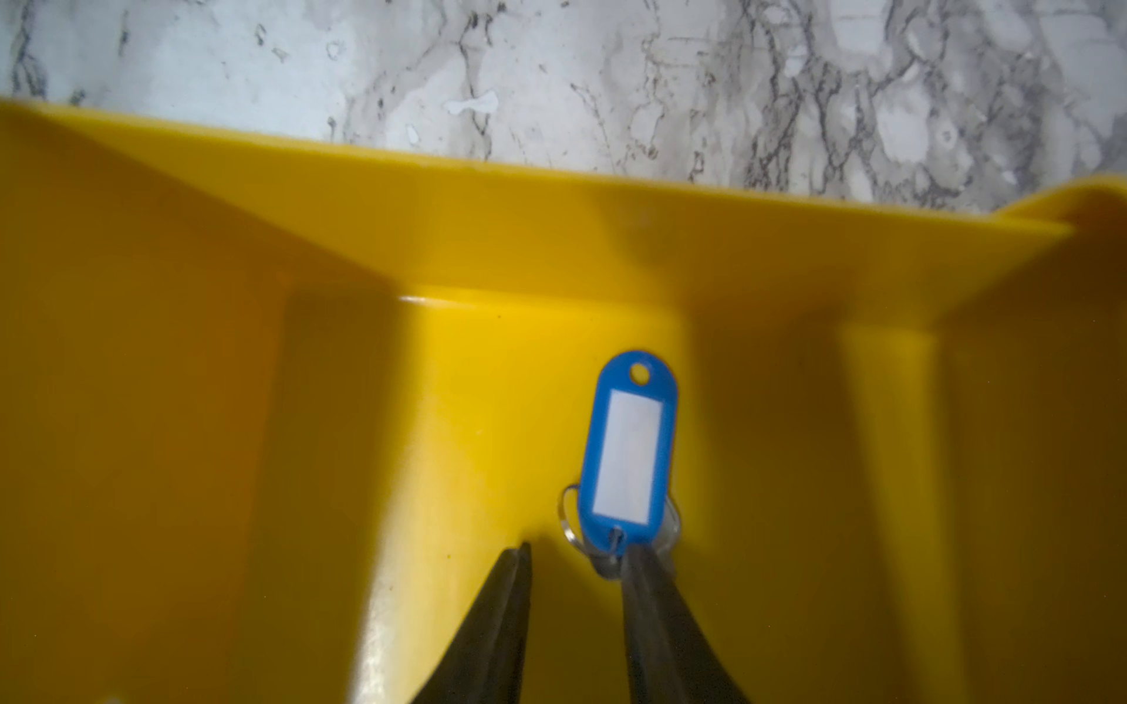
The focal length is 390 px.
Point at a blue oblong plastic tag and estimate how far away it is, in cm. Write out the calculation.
Pixel: (624, 485)
Edges: (586, 445), (670, 458)
Size in the image = √((670 − 586)² + (458 − 445)²) = 85 px
Actual size ≈ 2.2 cm
Depth = focal length × actual size / size in the image = 390 × 2.2 / 85 = 10.1 cm
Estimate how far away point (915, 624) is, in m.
0.111
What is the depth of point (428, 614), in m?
0.098
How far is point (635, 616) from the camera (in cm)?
7.2
